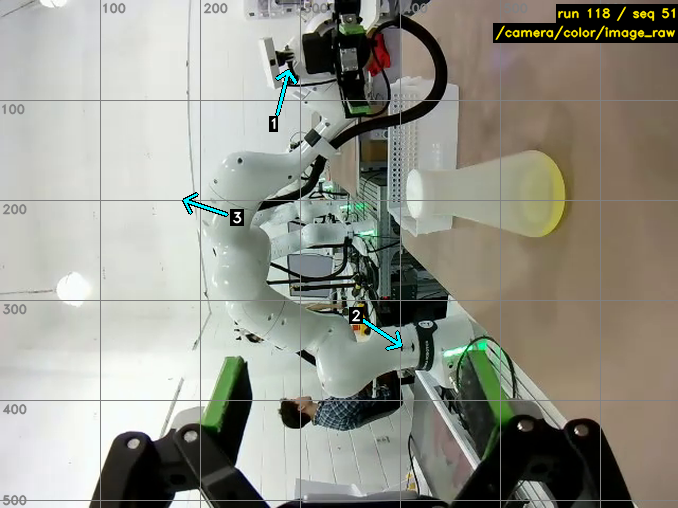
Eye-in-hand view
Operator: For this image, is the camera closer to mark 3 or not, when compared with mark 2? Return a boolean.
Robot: false
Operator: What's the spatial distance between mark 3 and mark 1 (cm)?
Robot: Around 448 centimetres, point to point.
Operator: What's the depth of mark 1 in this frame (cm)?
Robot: 50 centimetres.
